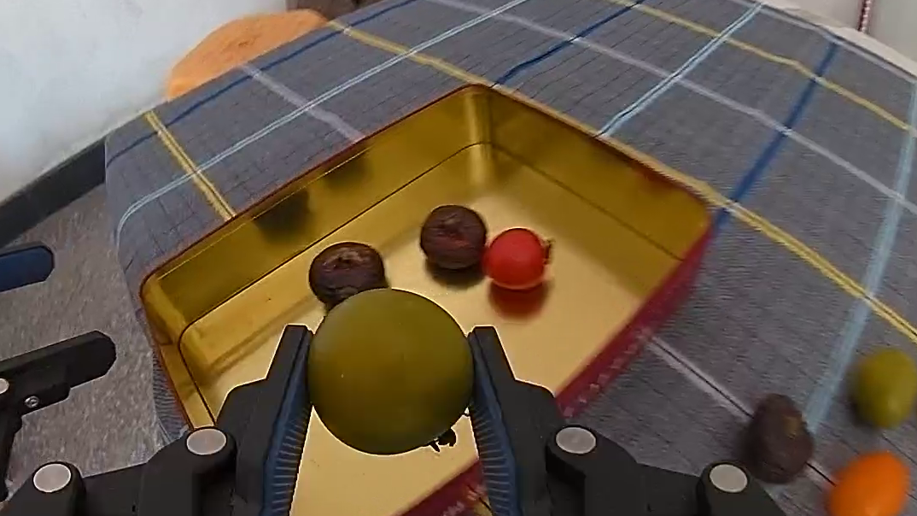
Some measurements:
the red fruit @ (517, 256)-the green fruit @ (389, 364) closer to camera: green fruit
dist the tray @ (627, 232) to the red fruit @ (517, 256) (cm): 7.5
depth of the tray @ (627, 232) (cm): 26.9
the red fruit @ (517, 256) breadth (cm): 3.1
